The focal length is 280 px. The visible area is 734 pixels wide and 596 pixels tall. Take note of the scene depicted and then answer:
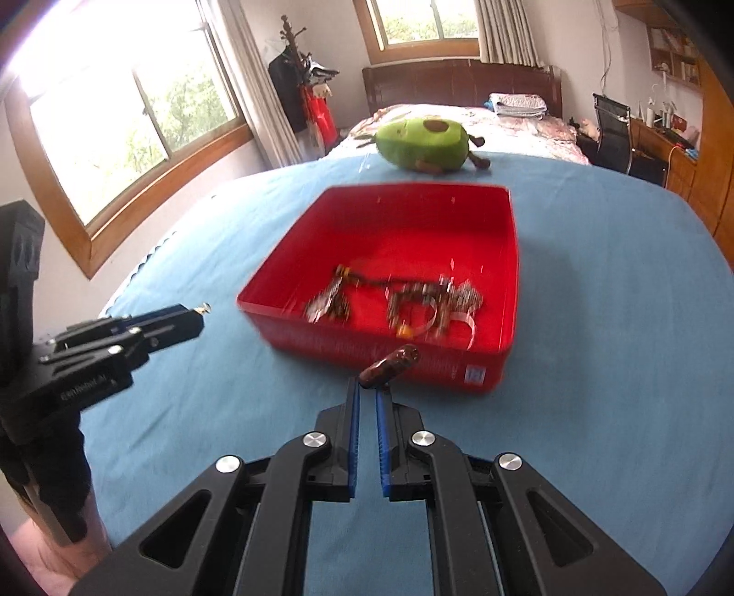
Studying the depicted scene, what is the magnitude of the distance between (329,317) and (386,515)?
0.194 meters

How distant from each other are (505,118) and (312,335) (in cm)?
223.9

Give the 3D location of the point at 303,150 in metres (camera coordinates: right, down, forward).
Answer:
(-0.534, -1.375, 2.060)

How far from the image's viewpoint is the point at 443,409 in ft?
0.704

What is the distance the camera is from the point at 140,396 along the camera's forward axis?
0.961ft

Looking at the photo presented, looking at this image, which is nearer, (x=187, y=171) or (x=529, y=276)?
(x=529, y=276)

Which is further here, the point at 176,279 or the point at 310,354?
the point at 176,279

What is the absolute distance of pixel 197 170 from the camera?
1345 millimetres

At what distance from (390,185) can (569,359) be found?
0.961 feet

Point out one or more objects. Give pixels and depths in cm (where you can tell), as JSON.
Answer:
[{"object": "plush avocado", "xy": [424, 142], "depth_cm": 43.4}, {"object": "brown ring", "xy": [390, 364]}]

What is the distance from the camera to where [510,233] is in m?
0.275

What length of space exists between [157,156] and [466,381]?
74.08 inches

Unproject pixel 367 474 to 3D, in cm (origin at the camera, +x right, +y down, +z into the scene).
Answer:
(0.0, 12.4, 19.3)

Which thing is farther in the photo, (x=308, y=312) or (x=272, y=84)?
(x=272, y=84)

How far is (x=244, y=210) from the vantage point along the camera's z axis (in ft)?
1.926

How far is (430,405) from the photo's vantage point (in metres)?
0.219

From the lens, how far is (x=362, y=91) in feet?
6.843

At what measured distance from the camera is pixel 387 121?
1.894m
